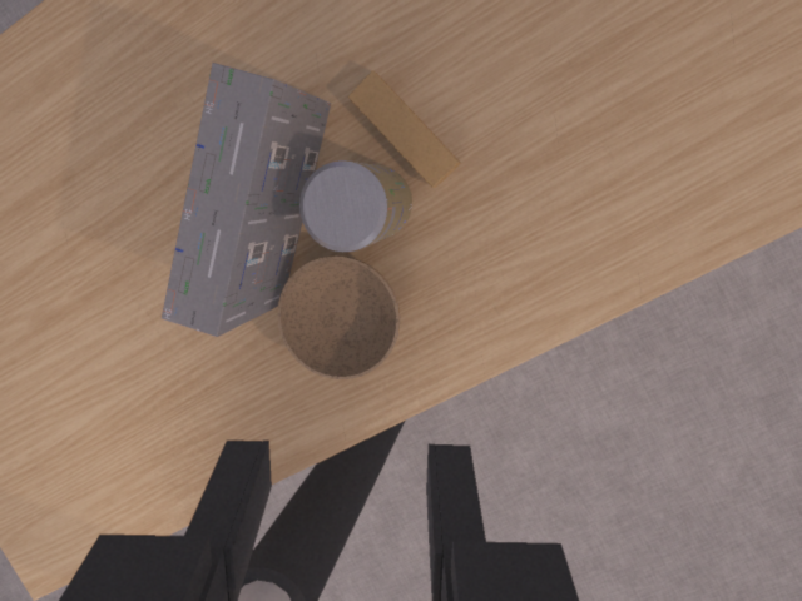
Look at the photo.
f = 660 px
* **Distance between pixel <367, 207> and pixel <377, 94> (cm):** 13.4
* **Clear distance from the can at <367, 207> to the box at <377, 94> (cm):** 1.5
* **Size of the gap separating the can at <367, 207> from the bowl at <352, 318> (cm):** 1.5
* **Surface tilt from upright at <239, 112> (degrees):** 90
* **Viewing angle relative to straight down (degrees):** 14
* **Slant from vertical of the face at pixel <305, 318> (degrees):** 43
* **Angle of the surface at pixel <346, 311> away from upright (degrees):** 90
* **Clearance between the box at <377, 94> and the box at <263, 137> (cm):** 2.1
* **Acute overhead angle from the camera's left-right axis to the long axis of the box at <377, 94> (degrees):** 46
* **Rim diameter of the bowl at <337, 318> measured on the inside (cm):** 10.5
